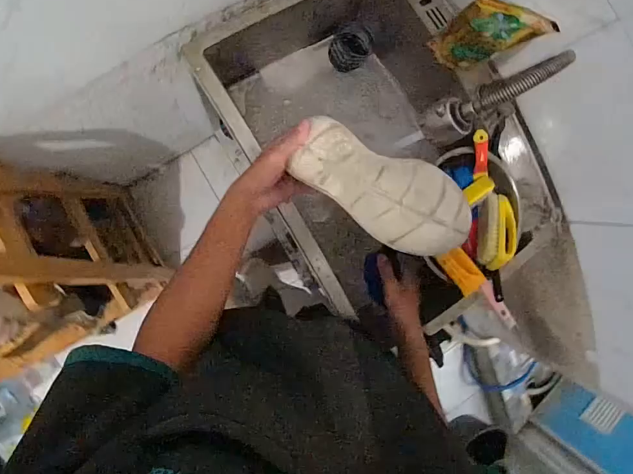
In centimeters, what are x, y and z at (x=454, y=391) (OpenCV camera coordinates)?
(58.5, 62.4, 147.3)

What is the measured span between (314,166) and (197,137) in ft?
2.687

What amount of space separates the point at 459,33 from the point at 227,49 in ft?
1.271

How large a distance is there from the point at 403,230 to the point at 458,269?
0.493 ft

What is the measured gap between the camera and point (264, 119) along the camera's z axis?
2.439 ft

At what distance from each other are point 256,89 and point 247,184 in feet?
1.127

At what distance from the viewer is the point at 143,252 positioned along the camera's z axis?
1.179 m

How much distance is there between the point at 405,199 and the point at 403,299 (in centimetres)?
19.1

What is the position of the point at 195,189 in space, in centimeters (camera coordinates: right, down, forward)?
(-39.5, -15.6, 125.7)

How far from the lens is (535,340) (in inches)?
38.80

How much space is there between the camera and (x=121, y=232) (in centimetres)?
110.0

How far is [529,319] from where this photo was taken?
0.944 m

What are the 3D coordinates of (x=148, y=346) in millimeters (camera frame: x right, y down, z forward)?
(-169, 115, 372)

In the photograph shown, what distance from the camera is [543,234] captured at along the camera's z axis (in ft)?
2.379

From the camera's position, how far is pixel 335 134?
0.472 metres

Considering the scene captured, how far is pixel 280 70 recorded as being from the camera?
0.738 metres

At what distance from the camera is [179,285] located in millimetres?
407
